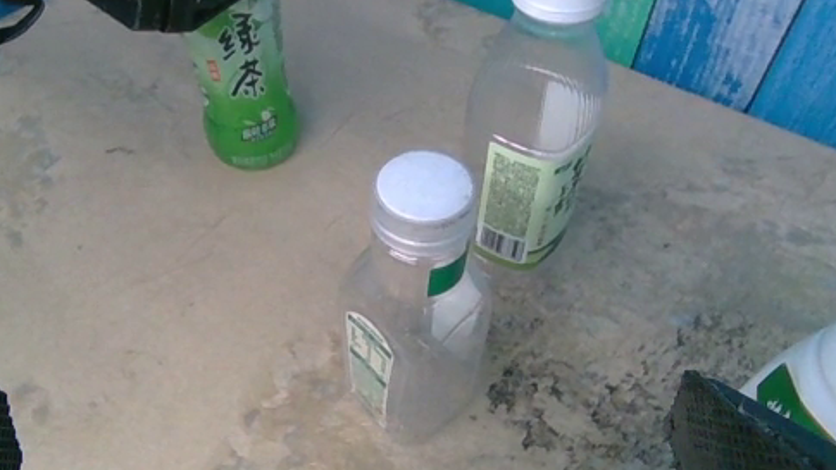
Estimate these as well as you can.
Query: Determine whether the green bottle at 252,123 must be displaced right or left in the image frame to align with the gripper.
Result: right
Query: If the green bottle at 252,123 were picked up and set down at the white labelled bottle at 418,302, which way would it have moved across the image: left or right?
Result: right
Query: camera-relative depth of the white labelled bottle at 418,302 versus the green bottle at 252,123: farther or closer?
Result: closer
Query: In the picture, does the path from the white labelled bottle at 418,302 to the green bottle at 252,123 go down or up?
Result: up
